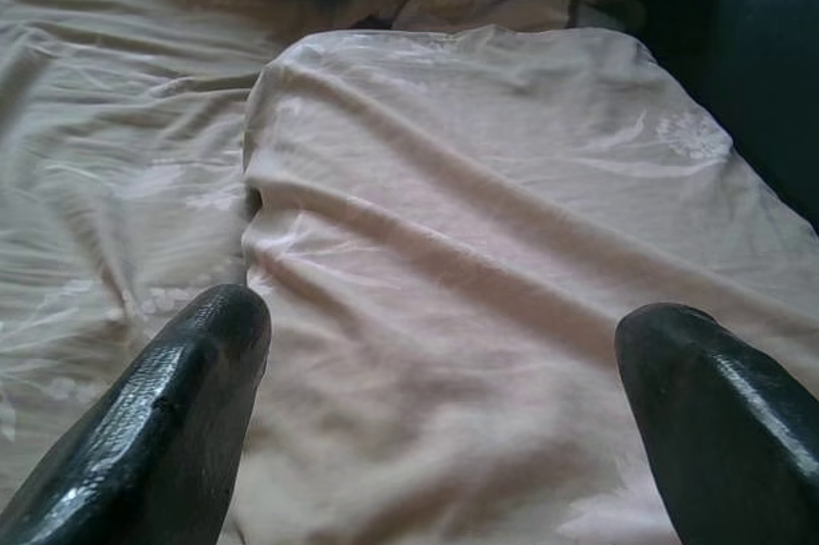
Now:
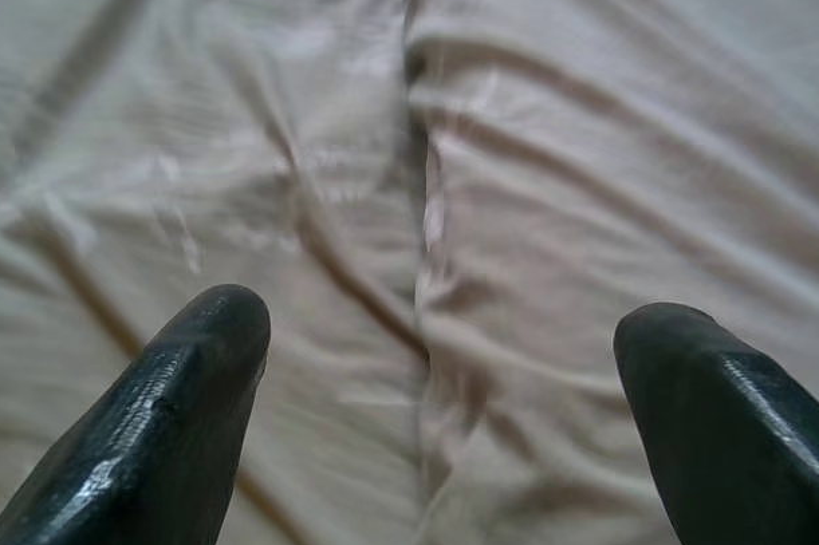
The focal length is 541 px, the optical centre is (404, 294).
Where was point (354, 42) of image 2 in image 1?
[201, 176]
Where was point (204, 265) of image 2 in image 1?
[21, 428]
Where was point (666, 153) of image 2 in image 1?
[460, 274]
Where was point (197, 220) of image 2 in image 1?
[16, 379]
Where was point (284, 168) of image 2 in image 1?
[117, 312]
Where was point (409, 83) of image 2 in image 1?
[250, 212]
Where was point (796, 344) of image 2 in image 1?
[570, 454]
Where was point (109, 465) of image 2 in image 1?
on the gripper
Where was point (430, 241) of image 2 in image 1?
hidden
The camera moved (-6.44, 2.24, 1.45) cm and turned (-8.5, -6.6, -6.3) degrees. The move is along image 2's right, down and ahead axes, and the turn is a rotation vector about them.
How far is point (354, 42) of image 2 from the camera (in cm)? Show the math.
Match in image 1: (201, 176)
Lens distortion: small
Corrected for the turn = (201, 176) rotated by (8.5, 6.6, 6.3) degrees = (280, 75)
Disparity in x = 280 − 354 = -74 px
Pixels from centre = 280 − 404 = -124 px
Depth = (focal length × move right − pixels from centre × move ahead) / disparity = (541 × (-6.44) − (-124) × 1.45) / (-74) = (-3484.04 − (-179.8)) / (-74) = -3304.24 / (-74) = 44.7 cm
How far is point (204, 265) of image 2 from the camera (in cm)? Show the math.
Match in image 1: (21, 428)
Lens distortion: small
Corrected for the turn = (21, 428) rotated by (8.5, 6.6, 6.3) degrees = (107, 304)
Disparity in x = 107 − 204 = -97 px
Pixels from centre = 107 − 404 = -297 px
Depth = (focal length × move right − pixels from centre × move ahead) / disparity = (541 × (-6.44) − (-297) × 1.45) / (-97) = (-3484.04 − (-430.65)) / (-97) = -3053.39 / (-97) = 31.5 cm
